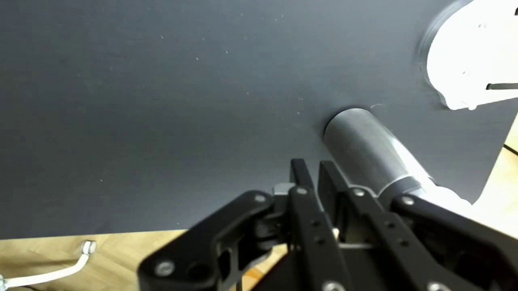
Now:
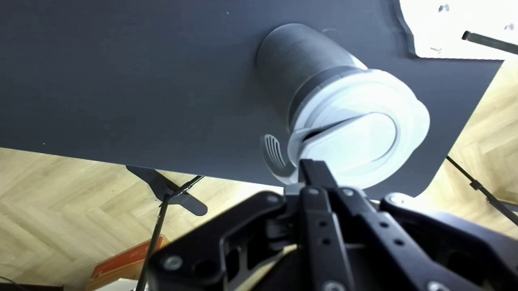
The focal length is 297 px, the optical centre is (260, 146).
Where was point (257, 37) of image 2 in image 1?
[323, 121]
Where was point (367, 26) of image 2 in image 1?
[406, 95]
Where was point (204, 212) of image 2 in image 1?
hidden
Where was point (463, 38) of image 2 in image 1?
[486, 88]
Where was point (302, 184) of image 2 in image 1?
on the gripper
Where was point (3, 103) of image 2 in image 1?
[153, 201]
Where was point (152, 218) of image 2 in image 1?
hidden
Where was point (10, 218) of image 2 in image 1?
[112, 260]
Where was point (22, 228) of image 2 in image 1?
[122, 266]
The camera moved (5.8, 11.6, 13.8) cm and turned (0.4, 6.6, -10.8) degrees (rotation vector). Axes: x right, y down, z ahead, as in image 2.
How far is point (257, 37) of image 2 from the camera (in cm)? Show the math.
Match in image 1: (323, 121)
Lens distortion: small
With the camera's turn undone = (323, 121) rotated by (-0.4, -6.6, 10.8) degrees = (291, 132)
Parallax in y = 132 - 37 = 95 px
Pixels from centre = 132 - 146 = -14 px
Depth = (focal length * move down - pixels from centre * move ahead) / parallax = (297 * 11.6 - (-14) * 13.8) / 95 = (3445.2 - (-193.2)) / 95 = 3638.4 / 95 = 38.3 cm
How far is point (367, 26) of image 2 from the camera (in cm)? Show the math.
Match in image 1: (406, 95)
Lens distortion: small
With the camera's turn undone = (406, 95) rotated by (-0.4, -6.6, 10.8) degrees = (372, 123)
Parallax in y = 123 - 26 = 97 px
Pixels from centre = 123 - 146 = -23 px
Depth = (focal length * move down - pixels from centre * move ahead) / parallax = (297 * 11.6 - (-23) * 13.8) / 97 = (3445.2 - (-317.4)) / 97 = 3762.6 / 97 = 38.8 cm
